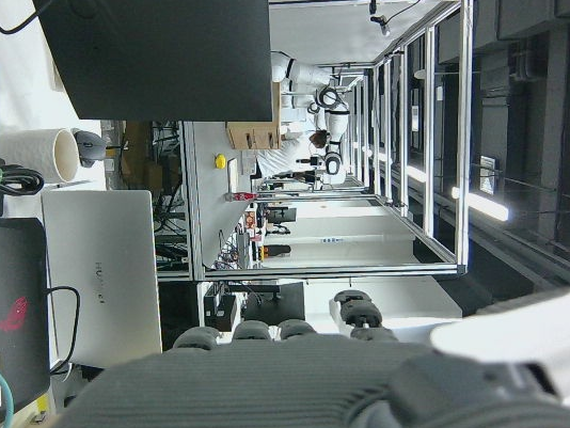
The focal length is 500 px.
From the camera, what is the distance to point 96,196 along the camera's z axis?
0.797 m

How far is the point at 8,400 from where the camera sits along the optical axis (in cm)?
58.4

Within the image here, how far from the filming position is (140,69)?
74.0 cm

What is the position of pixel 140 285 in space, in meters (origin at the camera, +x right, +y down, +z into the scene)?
(-0.245, 0.121, 0.830)

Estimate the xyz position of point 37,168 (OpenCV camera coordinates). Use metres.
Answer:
(-0.352, -0.066, 0.692)

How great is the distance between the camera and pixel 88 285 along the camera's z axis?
83.6cm

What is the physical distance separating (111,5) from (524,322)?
684 millimetres

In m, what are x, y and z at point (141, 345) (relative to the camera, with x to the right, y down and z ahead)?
(-0.251, 0.230, 0.856)

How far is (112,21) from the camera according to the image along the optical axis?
0.672 metres

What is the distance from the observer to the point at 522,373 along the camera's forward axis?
8.2cm

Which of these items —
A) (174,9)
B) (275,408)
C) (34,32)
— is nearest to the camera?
(275,408)

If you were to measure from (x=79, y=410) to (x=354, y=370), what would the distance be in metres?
0.050

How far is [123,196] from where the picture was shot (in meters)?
0.788

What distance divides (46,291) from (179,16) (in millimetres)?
457

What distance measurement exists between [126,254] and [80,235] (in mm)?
83

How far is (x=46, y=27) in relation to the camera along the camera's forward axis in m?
0.695

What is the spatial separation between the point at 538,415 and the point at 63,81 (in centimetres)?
83.3

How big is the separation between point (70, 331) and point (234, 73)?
1.723ft

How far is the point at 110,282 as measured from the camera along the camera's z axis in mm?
833

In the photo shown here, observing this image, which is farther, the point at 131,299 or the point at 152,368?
the point at 131,299

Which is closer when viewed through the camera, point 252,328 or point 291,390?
point 291,390

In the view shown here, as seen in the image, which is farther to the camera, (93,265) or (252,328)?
(93,265)

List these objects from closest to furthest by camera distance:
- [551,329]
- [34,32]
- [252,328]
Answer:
[551,329] < [252,328] < [34,32]
